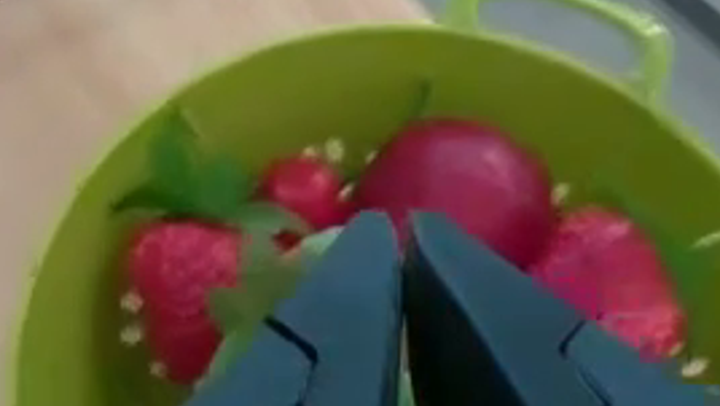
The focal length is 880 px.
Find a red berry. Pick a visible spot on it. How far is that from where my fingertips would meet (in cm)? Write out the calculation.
Where the fingertips would meet: at (418, 262), depth ≈ 10.9 cm
Red berry: at (181, 262), depth ≈ 17.8 cm
Forward = object depth - fingertip depth = 17.8 - 10.9 = 6.9 cm
Right of the fingertips ≈ -4.1 cm
Down from the fingertips ≈ 1.2 cm
Distance = sqrt(forward^2 + right^2 + down^2) = sqrt(6.9^2 + (-4.1)^2 + 1.2^2) = 8.1 cm
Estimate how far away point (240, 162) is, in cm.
20.3
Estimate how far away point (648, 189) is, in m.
0.193
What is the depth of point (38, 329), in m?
0.167
